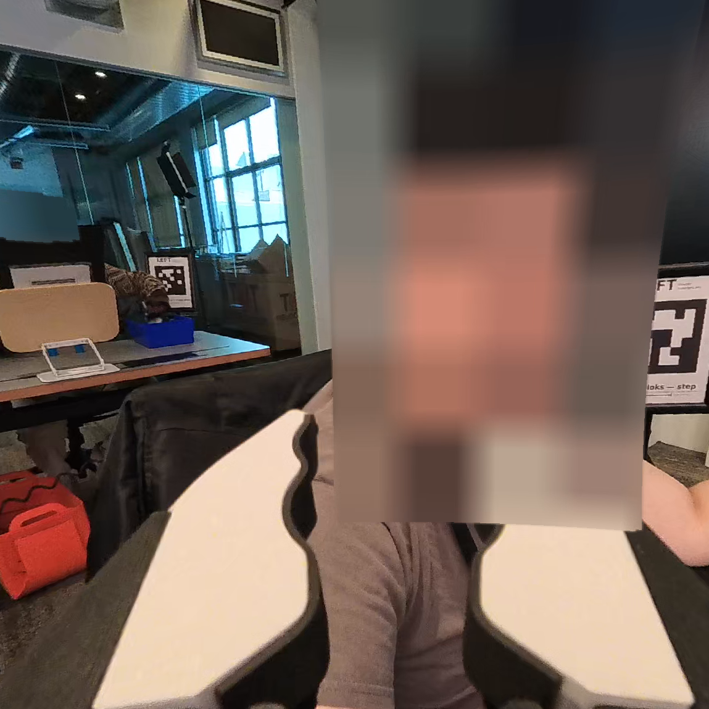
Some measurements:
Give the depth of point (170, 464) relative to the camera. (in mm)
533

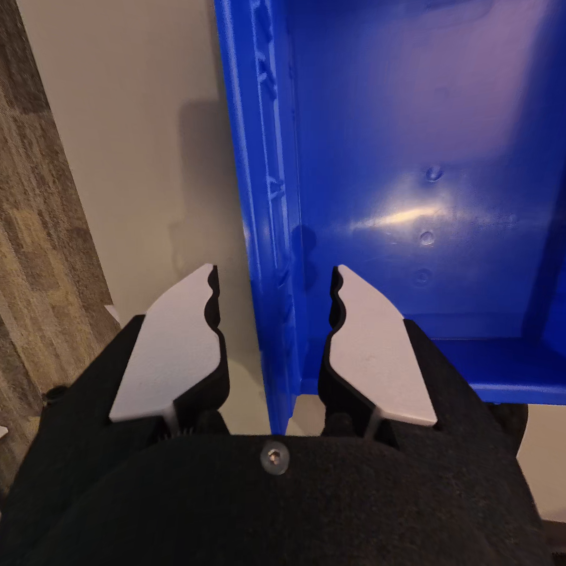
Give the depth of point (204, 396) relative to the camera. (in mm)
68

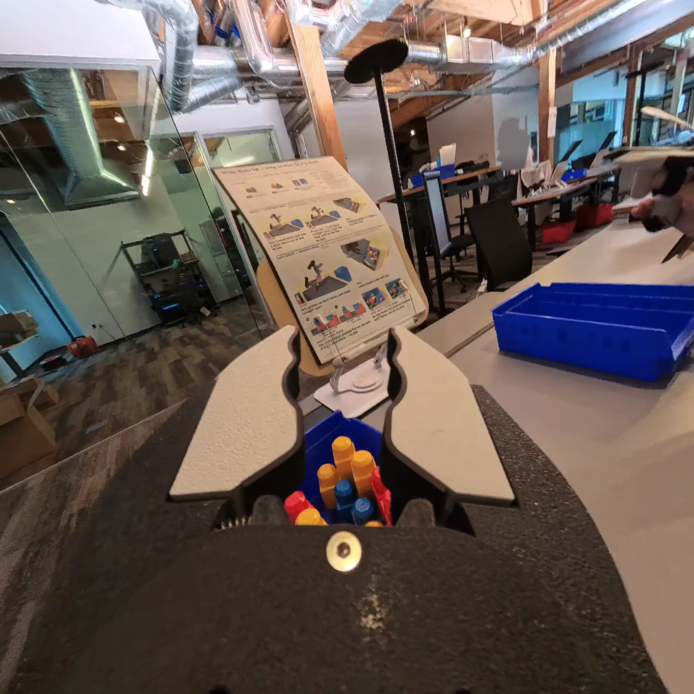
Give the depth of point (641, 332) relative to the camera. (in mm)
466

